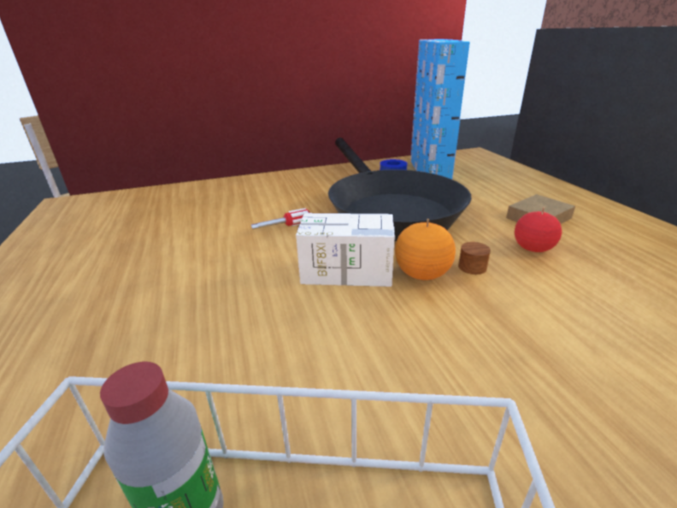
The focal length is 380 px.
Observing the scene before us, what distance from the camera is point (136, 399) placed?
191 millimetres

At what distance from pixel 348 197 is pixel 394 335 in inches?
14.25

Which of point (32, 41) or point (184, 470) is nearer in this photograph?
point (184, 470)

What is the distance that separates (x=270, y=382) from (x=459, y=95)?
0.609 meters

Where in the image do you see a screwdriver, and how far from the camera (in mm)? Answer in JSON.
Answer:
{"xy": [287, 221], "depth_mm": 637}

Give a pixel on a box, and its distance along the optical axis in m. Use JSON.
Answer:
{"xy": [537, 204], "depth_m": 0.646}

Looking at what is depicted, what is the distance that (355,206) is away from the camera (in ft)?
2.322

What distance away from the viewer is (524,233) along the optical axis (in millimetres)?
537

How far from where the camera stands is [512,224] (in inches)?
25.10

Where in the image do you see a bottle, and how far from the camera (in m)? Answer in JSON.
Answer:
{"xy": [156, 443], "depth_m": 0.201}

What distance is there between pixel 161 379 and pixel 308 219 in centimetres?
32.3

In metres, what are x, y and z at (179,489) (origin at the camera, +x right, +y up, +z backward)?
(-0.090, -0.133, -0.217)

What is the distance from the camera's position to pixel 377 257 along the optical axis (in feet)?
1.546

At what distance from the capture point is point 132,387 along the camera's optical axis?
0.198 metres

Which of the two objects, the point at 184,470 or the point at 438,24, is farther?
the point at 438,24

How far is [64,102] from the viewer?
859 millimetres

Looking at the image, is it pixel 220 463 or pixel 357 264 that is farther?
pixel 357 264

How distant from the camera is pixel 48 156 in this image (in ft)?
6.171

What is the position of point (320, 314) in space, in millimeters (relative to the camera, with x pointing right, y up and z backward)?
(-20, -70, -447)

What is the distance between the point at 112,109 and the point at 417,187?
0.726m
